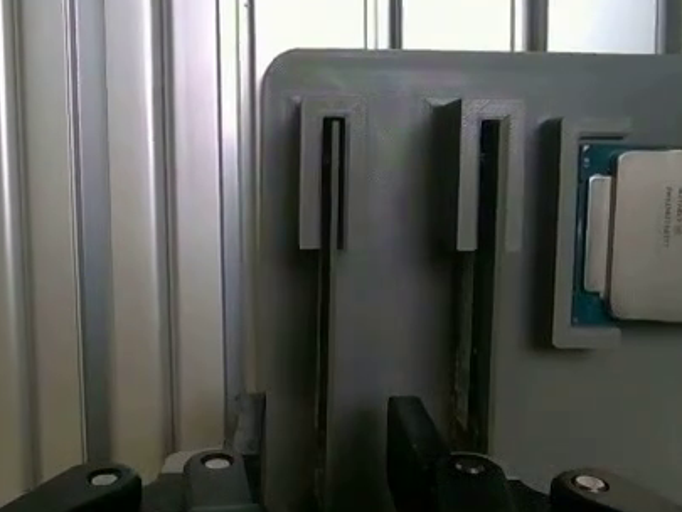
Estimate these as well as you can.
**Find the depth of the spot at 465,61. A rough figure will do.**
0.18 m

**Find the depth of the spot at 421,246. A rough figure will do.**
0.18 m

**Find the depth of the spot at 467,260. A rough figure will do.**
0.17 m

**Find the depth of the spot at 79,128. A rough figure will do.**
0.17 m

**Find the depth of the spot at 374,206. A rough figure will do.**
0.18 m

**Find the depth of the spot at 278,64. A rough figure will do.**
0.17 m

